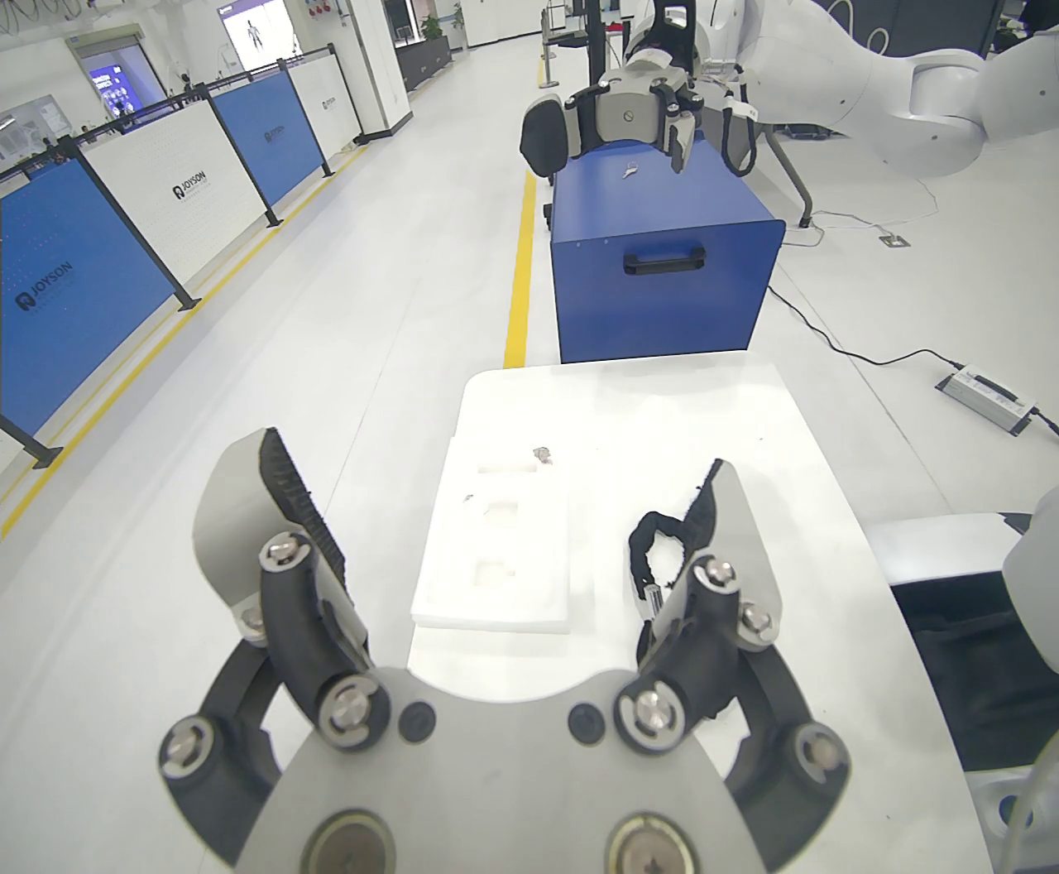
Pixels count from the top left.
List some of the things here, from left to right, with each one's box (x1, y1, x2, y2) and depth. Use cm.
1. white barrier panel: [86, 102, 265, 282], 272.0 cm
2. blue barrier panel: [214, 73, 323, 205], 354.7 cm
3. white barrier panel: [289, 54, 362, 159], 431.9 cm
4. blue metal box: [551, 139, 785, 363], 71.7 cm

